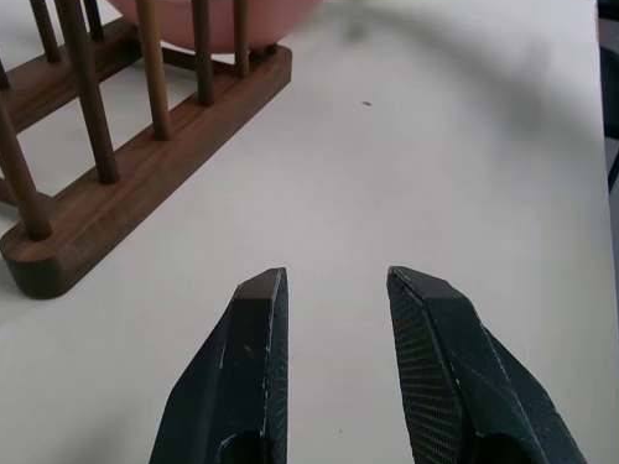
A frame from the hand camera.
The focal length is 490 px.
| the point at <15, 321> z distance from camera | 16.4 centimetres |
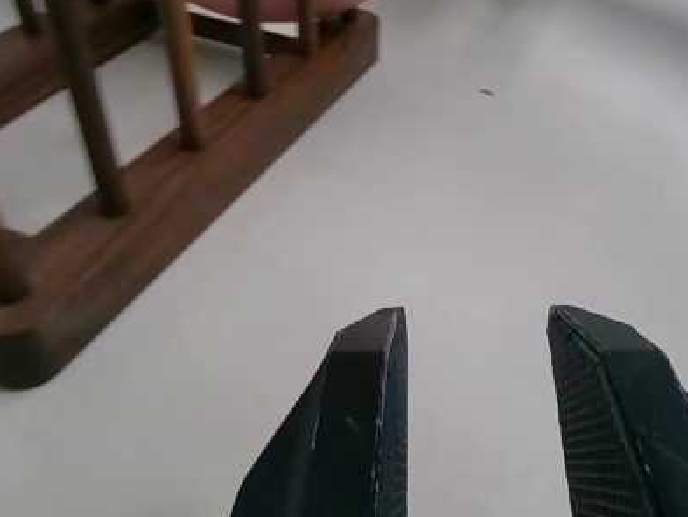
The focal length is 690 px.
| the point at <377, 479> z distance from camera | 6.4 centimetres |
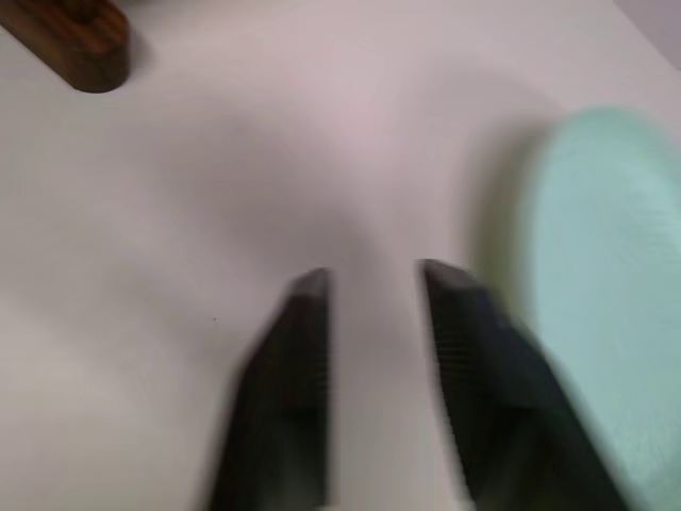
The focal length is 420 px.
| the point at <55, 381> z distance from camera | 11.1 centimetres |
